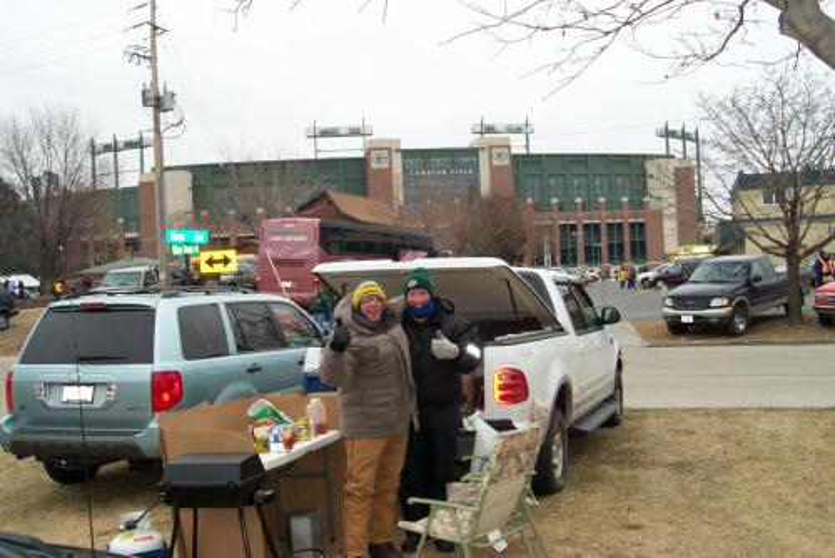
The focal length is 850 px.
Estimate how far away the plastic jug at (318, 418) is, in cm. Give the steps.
Endpoints: (313, 396), (321, 434)
Real size ≈ 25.0 cm
Apparent size = sqrt((321 - 313)^2 + (434 - 396)^2) = 39 px
Depth = focal length * real size / apparent size = 850 * 25.0 / 39 = 544.9 cm
